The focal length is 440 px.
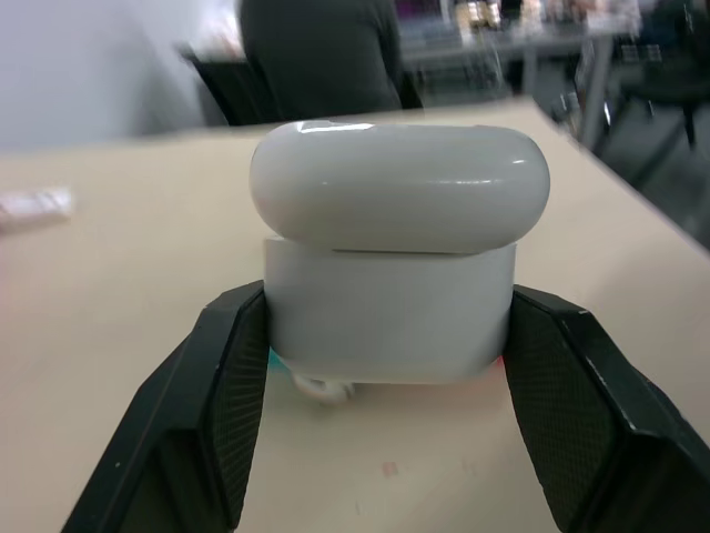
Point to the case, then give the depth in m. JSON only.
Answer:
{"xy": [389, 311], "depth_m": 0.085}

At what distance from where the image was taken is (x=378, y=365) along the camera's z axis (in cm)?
8.8

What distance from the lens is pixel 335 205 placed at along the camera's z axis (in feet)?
0.250

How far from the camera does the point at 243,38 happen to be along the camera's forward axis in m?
0.984

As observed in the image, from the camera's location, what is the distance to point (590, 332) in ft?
0.235

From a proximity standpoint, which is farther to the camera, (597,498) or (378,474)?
(378,474)

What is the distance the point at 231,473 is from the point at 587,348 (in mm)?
59

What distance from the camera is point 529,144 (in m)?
0.080

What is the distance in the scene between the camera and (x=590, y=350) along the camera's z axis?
0.068m

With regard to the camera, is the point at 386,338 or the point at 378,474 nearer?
the point at 386,338

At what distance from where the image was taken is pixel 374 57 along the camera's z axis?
907 mm

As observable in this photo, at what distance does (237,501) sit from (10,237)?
19.13 inches

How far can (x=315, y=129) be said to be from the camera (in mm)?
79

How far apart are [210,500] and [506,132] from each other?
79 mm

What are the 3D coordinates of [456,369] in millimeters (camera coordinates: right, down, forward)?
(20, 20, 88)

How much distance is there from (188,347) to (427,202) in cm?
4.6

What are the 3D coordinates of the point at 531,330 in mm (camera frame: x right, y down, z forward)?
(34, 12, 82)

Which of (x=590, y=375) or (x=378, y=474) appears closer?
(x=590, y=375)
